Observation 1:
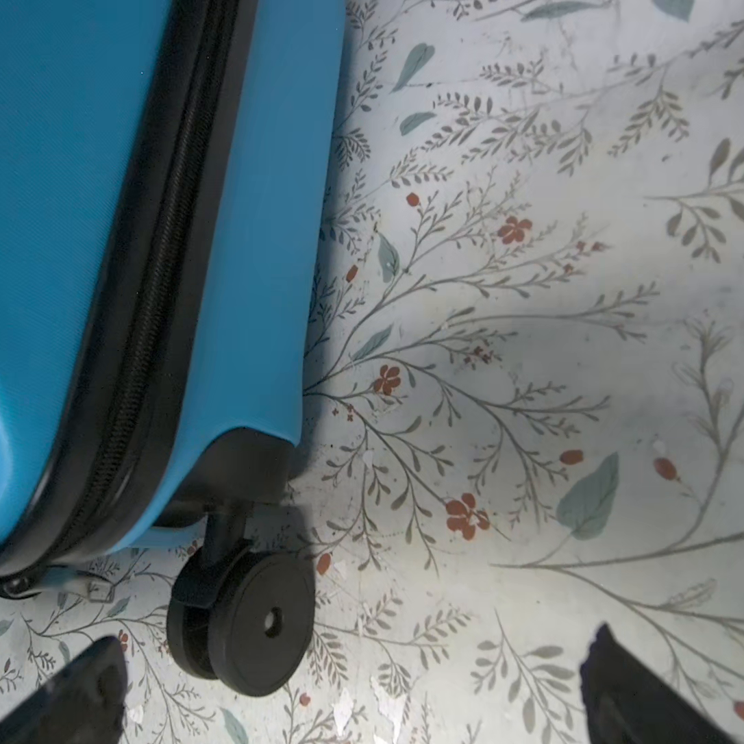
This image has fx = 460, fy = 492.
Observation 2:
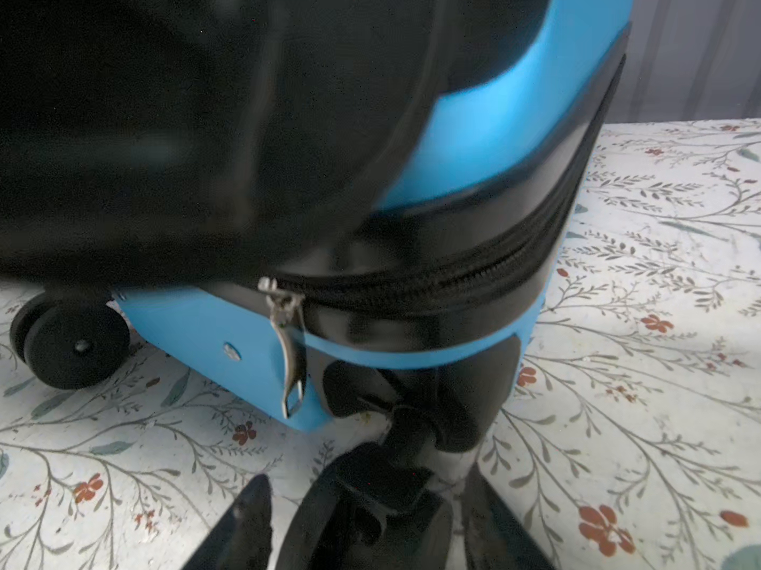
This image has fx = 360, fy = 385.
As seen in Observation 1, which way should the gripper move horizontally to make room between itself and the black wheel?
right
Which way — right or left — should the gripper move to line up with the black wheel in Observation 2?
left
